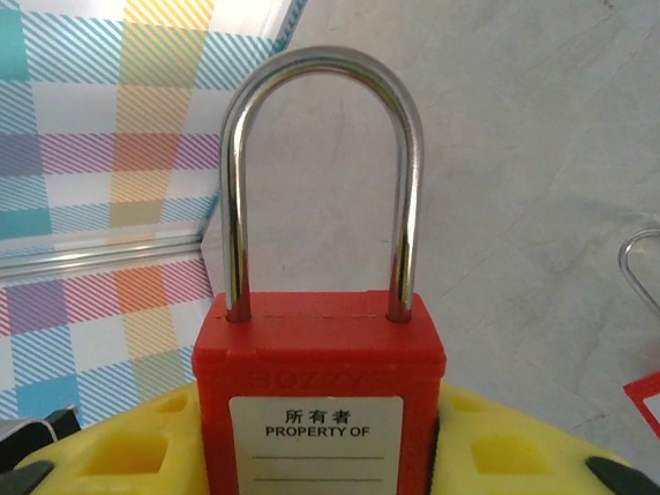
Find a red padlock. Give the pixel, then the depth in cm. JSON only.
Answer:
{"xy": [320, 407], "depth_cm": 7.0}

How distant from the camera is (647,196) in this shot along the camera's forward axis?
0.739 feet

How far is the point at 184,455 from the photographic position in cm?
6.5

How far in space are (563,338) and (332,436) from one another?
0.244 meters

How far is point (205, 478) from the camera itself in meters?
0.072

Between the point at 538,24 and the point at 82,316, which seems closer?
the point at 538,24

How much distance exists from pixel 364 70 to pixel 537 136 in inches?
9.54

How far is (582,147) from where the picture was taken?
0.814 ft

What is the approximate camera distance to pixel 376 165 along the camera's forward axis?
1.299 feet

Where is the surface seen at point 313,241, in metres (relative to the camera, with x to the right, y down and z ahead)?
(-0.019, -0.007, 0.507)

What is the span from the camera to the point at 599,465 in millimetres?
63

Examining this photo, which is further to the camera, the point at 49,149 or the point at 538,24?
the point at 49,149

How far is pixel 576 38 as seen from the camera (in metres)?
0.242

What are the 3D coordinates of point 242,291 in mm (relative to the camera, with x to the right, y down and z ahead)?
(-15, 7, 75)

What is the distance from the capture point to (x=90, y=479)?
2.34 inches

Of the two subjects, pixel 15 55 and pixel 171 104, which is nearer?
pixel 15 55

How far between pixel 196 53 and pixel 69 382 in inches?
22.86

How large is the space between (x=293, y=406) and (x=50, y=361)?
834 millimetres
